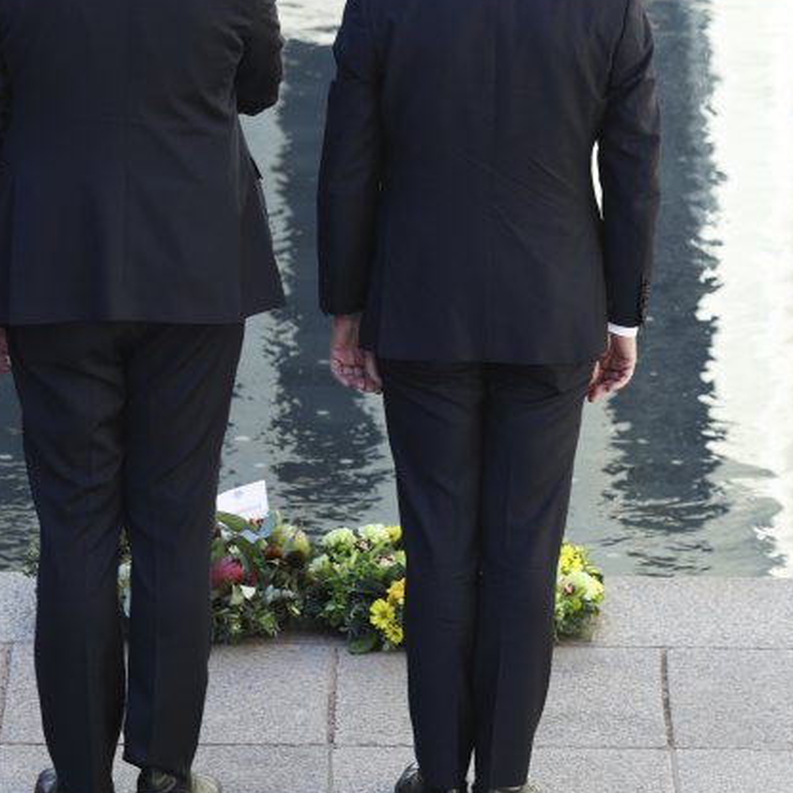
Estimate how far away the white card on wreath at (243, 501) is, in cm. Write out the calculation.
Opposite edges: (216, 501), (268, 501)
True size ≈ 10.8 cm
Apparent size = 268 − 216 = 52 px
Focal length ≈ 5660 px
Depth = focal length × true size / apparent size = 5660 × 10.8 / 52 = 1175.5 cm
